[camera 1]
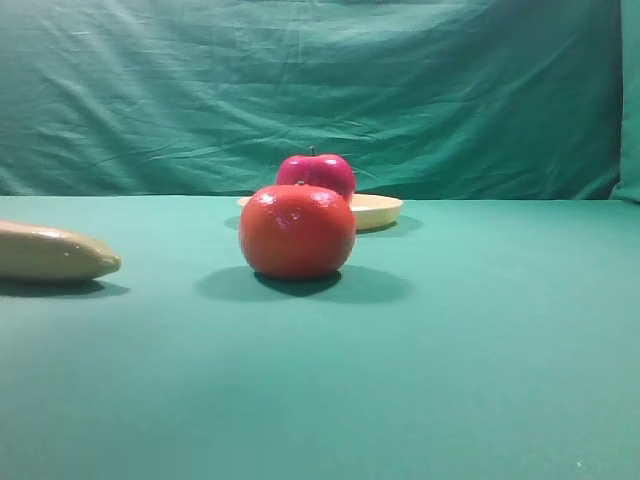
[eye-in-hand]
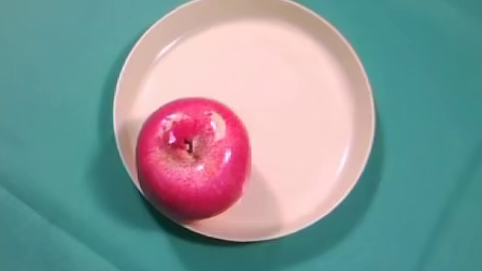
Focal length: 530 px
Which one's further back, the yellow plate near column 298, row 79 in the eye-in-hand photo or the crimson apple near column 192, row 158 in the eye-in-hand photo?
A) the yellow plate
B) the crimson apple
A
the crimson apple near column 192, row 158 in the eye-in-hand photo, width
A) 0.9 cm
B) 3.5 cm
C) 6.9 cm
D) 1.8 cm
C
